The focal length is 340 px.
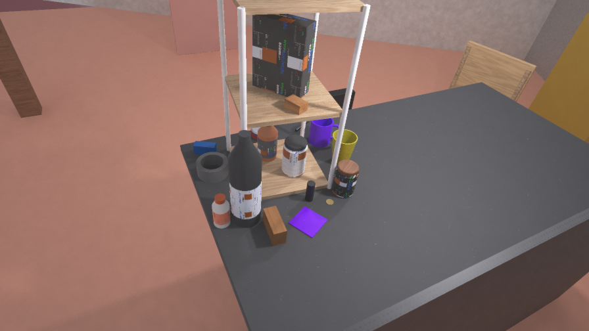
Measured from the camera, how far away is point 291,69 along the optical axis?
3.090ft

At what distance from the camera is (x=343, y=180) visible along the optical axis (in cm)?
107.4

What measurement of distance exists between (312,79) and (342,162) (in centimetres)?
28.6

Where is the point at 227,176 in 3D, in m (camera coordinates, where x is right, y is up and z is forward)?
(-0.229, -0.037, 1.162)

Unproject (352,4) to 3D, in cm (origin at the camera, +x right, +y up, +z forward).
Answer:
(12.9, 36.2, 76.9)

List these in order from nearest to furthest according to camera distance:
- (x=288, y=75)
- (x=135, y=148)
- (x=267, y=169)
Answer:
(x=288, y=75) → (x=267, y=169) → (x=135, y=148)

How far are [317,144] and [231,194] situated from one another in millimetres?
488

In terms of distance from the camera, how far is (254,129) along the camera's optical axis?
4.322 feet

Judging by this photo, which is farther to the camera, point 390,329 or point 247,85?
point 247,85

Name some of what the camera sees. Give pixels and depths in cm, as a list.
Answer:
- jar (345, 178): 106.6 cm
- bottle (221, 211): 94.9 cm
- tile (308, 221): 103.8 cm

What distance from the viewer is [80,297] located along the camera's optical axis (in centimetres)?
159.7

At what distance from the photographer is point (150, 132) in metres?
2.568

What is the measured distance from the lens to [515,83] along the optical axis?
2.042 m

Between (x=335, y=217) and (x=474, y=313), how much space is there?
0.440 metres

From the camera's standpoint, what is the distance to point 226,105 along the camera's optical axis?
113.5cm

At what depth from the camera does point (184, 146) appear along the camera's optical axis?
4.139 ft

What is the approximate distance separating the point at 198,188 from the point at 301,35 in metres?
0.576

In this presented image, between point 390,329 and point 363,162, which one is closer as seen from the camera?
point 390,329
